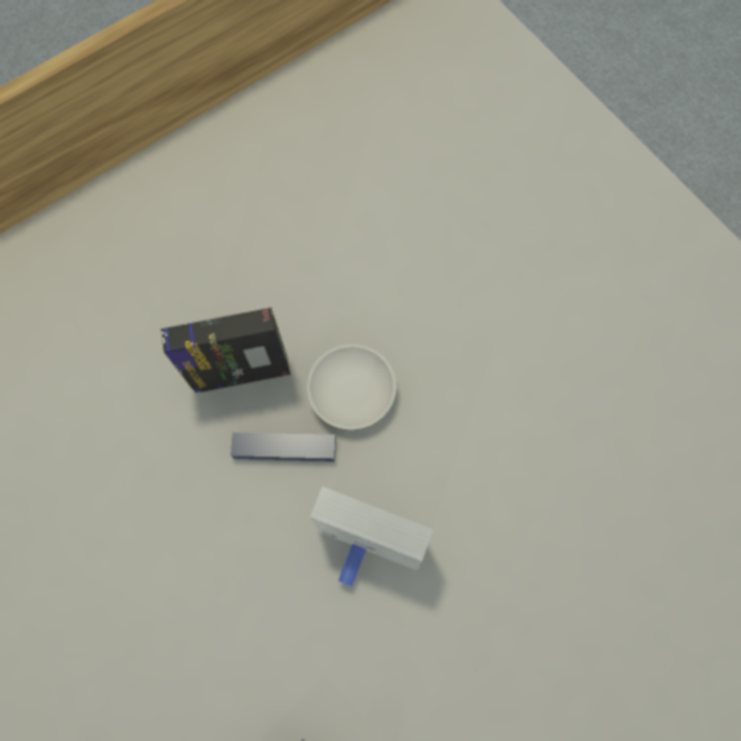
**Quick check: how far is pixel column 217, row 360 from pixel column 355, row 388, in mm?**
162 millimeters.

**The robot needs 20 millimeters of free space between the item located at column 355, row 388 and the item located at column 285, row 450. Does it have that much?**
No.

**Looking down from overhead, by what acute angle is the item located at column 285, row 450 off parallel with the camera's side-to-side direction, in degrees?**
2°.

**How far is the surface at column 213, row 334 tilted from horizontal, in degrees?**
1°.

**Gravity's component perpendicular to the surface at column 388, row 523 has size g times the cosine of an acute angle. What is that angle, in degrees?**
0°.

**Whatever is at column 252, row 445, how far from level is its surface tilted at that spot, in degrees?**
0°.

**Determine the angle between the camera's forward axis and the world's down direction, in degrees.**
19°.

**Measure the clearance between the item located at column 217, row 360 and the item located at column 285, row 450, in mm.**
58 millimeters.

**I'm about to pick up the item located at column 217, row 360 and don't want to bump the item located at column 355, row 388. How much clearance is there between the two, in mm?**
24 millimeters.

